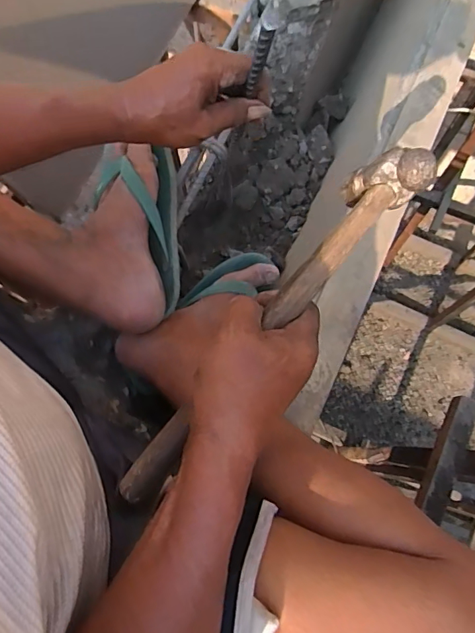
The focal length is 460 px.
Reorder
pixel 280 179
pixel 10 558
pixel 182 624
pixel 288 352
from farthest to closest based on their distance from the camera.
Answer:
pixel 280 179 > pixel 288 352 > pixel 182 624 > pixel 10 558

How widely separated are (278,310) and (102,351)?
0.952ft

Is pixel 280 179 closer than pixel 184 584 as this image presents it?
No

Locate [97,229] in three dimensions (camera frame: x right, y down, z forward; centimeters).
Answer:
(-14.9, -9.3, 49.4)

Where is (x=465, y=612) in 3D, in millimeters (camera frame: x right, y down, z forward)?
(139, 180, 282)

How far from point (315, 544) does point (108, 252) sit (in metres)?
0.339

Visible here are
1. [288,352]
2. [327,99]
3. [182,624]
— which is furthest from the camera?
[327,99]

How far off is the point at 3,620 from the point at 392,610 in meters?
0.220

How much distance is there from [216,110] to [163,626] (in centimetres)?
38.9

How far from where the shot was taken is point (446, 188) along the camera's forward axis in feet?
7.031

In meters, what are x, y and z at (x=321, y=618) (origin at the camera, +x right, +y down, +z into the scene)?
(0.053, 0.192, 0.294)

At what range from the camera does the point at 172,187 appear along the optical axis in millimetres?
562

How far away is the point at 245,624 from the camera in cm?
28.9

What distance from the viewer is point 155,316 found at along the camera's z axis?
508 mm

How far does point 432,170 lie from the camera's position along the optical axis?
300 mm

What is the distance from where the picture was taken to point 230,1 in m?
1.161

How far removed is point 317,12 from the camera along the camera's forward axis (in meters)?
0.682

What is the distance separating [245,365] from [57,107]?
0.822 feet

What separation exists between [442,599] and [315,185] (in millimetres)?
600

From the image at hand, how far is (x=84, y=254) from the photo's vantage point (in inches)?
18.88

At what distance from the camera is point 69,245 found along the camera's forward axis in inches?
18.92

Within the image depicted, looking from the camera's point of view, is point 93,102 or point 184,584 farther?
point 93,102

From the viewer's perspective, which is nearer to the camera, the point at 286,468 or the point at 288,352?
the point at 288,352
